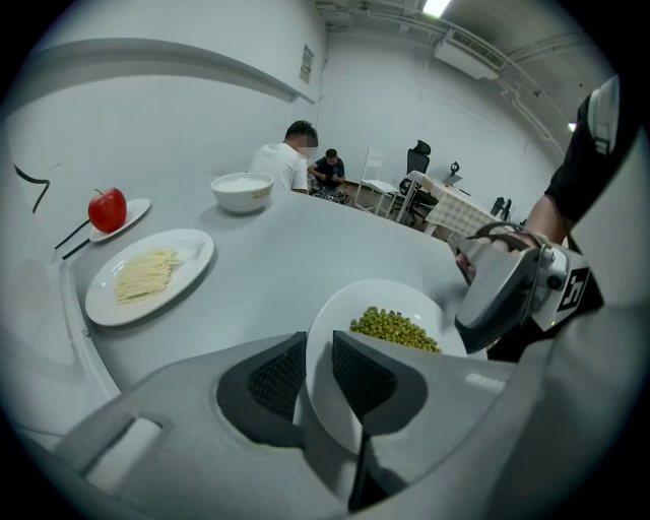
From the lens, the spot at pixel <413, 260> is about 21.6cm away.
The distance between the lens and the spot at pixel <200, 170> is 92.7cm.
The camera's distance to the spot at pixel <252, 258> comes out to 16.8cm.
From the lens, the spot at pixel <334, 266> is about 18.0cm away.
The estimated distance from the spot at pixel <413, 260> to the spot at pixel <343, 131> is 314.3cm.
Relative to the camera, the spot at pixel <343, 131> sits at a depth of 232.4cm.
